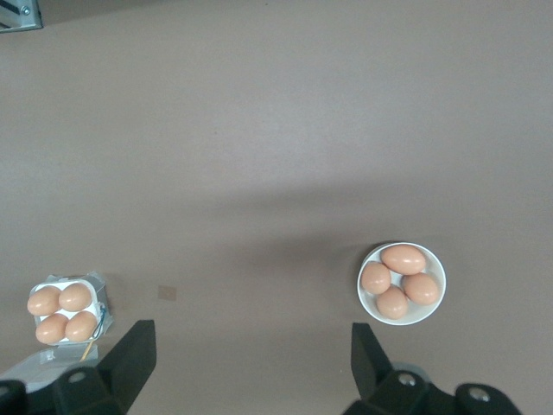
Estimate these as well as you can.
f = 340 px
**Question:** How much approach distance remains between the fingertips and the rounded brown egg at <75, 297> (millimeters)? Digits only.
**Answer:** 319

**Question:** How much approach distance remains between the fingertips and the white bowl at <417, 313> (millimeters)? Digits only.
**Answer:** 290

**Question:** How much lateral travel brings the tool tip in line with the white bowl at <417, 313> (millimeters)? Digits only. Count right as positive.
**Answer:** +209

**Question:** to reach the rounded brown egg at <75, 297> do the jaws go right? Answer yes or no.
**Answer:** no

